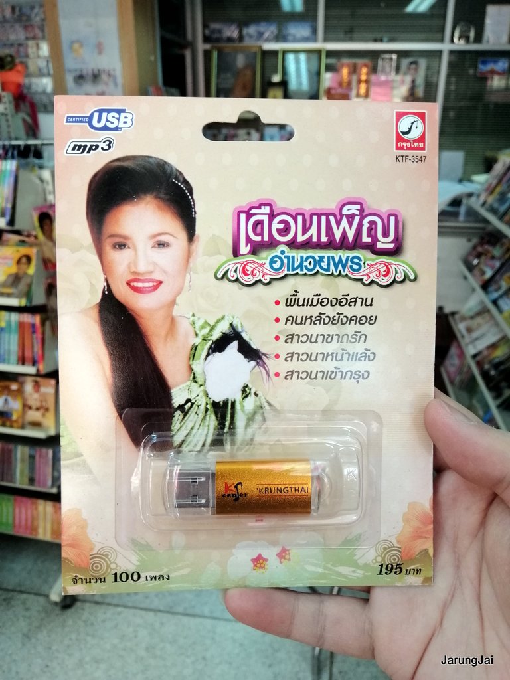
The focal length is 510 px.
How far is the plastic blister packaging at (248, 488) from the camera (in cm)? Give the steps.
Edge pixels: (116, 478), (379, 478)
Physical span ≈ 8.9 cm
Apparent span = 379 - 116 = 263 px
Distance from the camera = focal length × physical span / apparent span = 510 × 8.9 / 263 = 17.3 cm
